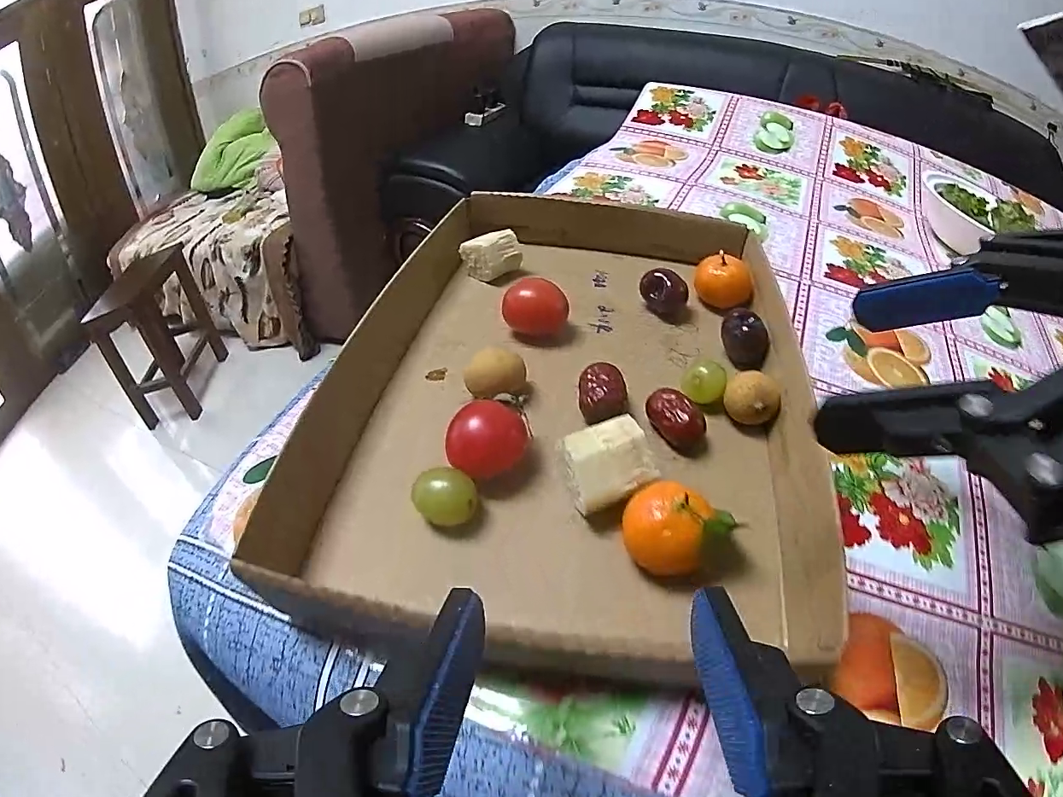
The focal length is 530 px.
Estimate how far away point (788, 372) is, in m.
0.240
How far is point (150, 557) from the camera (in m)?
1.041
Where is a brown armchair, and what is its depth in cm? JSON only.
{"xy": [377, 87], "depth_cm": 102.7}
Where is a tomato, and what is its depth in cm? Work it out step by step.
Location: (486, 438)
Opposite edges: (466, 474), (505, 404)
Size in pixels = sqrt((505 - 466)**2 + (474 - 404)**2) = 80 px
True size ~ 3.1 cm
Distance = focal length * true size / size in pixels = 530 * 3.1 / 80 = 20.5 cm
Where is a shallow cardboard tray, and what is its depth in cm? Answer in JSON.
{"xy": [335, 545], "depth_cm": 19.7}
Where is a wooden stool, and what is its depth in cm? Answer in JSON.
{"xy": [154, 272], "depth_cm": 112.9}
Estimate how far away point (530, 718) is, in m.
0.161
